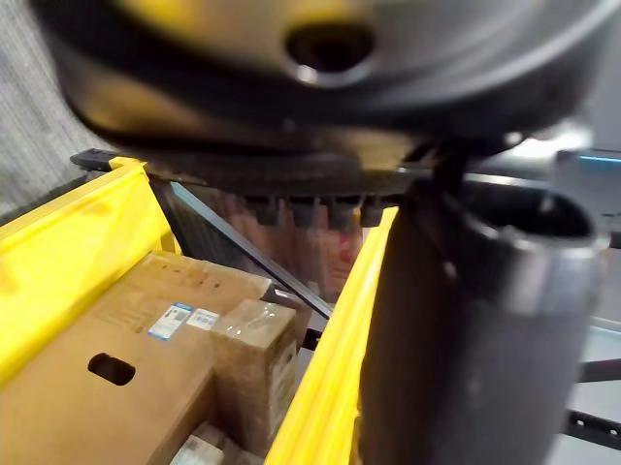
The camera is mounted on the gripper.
1. In the actual world, pixel (21, 187) is how far from pixel (283, 347)?
Roughly 0.642m
2. If you measured straight from pixel (90, 341) to pixel (322, 185) with a ruler, what would you get?
Roughly 0.553m
3. Is pixel (33, 201) out past 0.98m from the camera?
No
4. More than 0.042m between the camera and pixel (322, 185)?
Yes
5. How far apart, point to point, are pixel (215, 179) and pixel (27, 257)?
Roughly 0.538m
6. Compare the depth of pixel (283, 347) and pixel (90, 341); which is closer to the camera?
Pixel (283, 347)
7. How far is pixel (27, 257) from me, looking through this camera?
Roughly 0.414m
